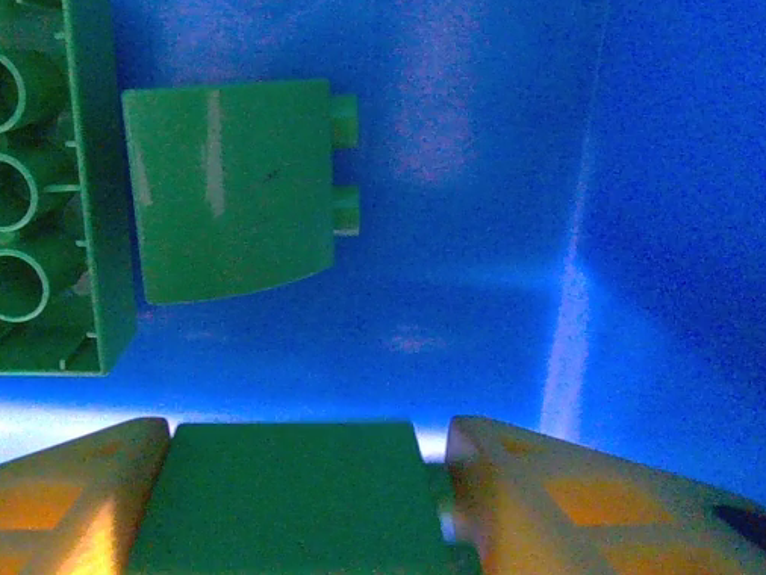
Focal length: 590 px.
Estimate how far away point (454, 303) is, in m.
0.120
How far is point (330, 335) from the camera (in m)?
0.123
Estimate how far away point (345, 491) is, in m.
0.079
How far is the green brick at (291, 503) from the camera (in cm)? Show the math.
True span ≈ 3.8 cm
Edges: (147, 503), (436, 503)
Span in pixels = 436 − 147 = 289 px
Depth = focal length × true span / span in pixels = 590 × 3.8 / 289 = 7.8 cm
